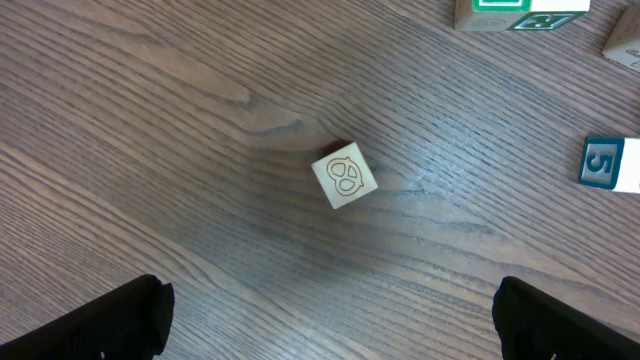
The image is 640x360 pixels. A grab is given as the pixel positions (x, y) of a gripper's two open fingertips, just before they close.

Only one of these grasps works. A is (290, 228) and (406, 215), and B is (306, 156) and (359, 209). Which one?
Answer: B

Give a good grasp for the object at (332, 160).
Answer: [[309, 190], [380, 155]]

